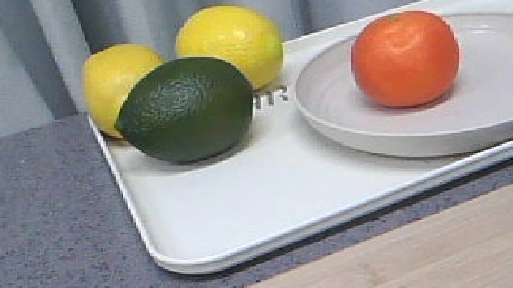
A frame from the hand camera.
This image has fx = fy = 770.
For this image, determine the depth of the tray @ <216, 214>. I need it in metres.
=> 0.444 metres
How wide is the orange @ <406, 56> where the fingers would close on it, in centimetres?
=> 6.8 centimetres
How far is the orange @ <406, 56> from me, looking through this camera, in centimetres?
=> 48.4 centimetres
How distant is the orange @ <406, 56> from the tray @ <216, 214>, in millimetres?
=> 154 millimetres
